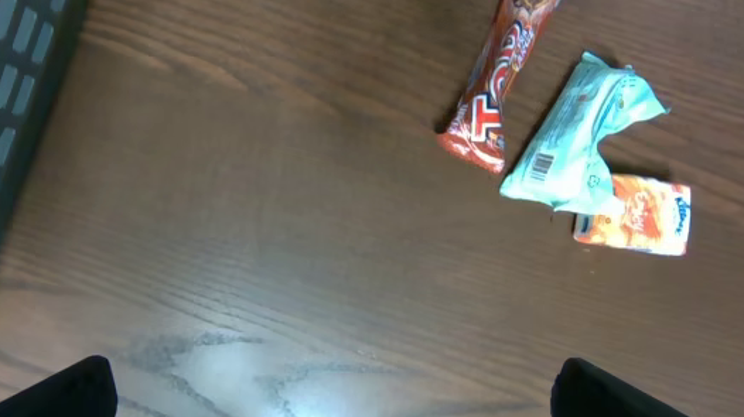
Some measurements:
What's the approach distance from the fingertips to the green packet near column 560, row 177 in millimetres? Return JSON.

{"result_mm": 242}

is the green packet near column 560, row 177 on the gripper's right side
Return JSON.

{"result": true}

